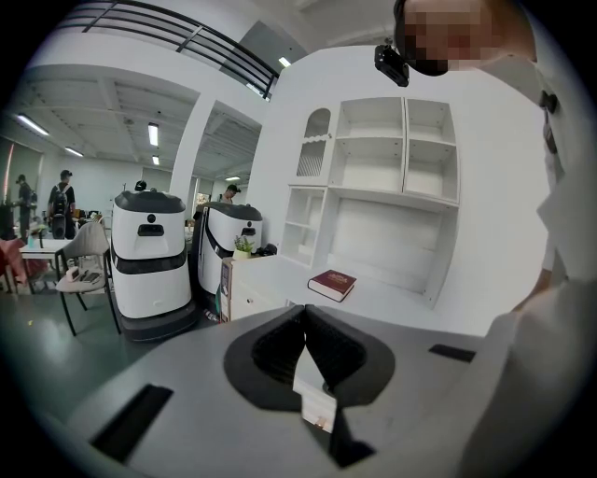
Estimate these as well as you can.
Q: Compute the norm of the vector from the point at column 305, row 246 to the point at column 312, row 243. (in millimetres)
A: 71 mm
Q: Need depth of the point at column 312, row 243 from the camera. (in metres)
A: 1.17 m
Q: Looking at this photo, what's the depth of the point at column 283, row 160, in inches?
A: 57 in
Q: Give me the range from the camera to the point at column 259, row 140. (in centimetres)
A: 178 cm
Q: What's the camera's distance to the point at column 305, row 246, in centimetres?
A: 116 cm
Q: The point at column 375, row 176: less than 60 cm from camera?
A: No
